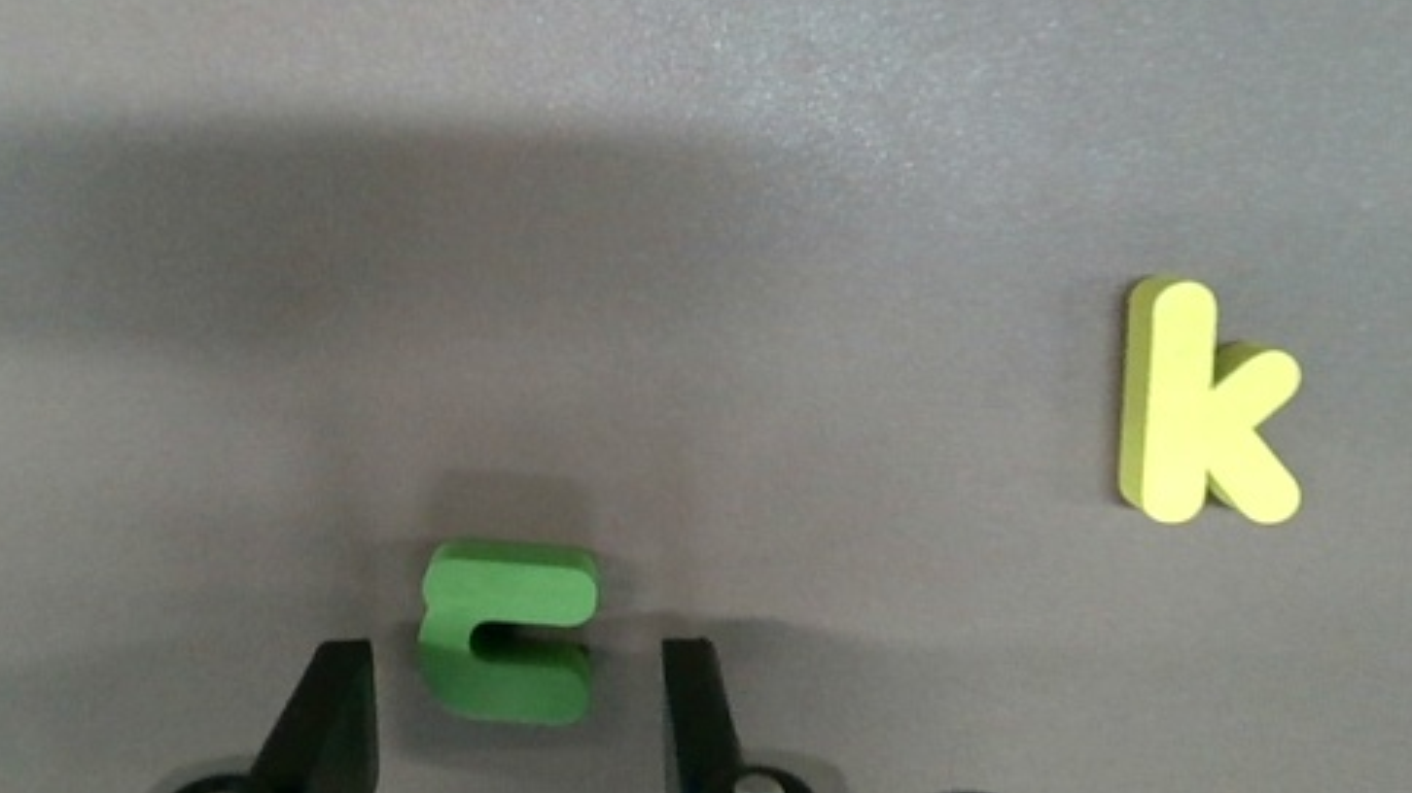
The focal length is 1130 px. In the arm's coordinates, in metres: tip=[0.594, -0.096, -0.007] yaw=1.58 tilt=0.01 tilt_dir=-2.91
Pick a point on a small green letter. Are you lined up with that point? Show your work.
Small green letter: at (482, 587)
Spot straight below the gripper: (514, 695)
Gap right in the image ≈ -0.004 m
Gap up in the image ≈ 0.020 m
Image right, in the arm's axes = (cos(yaw), sin(yaw)) = (cos(1.58), sin(1.58)) = (-0.009, 1.000)
Image up, in the arm's axes = (-sin(yaw), cos(yaw)) = (-1.000, -0.009)
Move = gap right · image right + gap up · image up = -0.004 · (-0.009, 1.000) + 0.020 · (-1.000, -0.009) = (-0.020, -0.004) m
Goal = tip + move = (0.594, -0.096) + (-0.020, -0.004) = (0.574, -0.100) m
Distance to move = √((-0.020)² + (-0.004)²) = 0.02040 m
Lined up (within 0.02 m)? 0.02040 ≥ 0.02, so no
